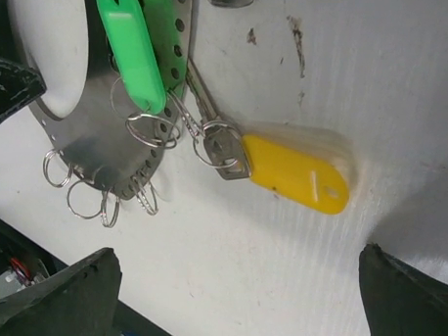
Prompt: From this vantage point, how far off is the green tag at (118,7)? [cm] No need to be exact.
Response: Approximately 14cm.

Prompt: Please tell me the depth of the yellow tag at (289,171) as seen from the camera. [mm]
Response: Approximately 147mm.

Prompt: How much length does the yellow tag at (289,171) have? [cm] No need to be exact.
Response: Approximately 4cm.

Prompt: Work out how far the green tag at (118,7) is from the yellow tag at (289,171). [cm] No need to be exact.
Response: Approximately 8cm.

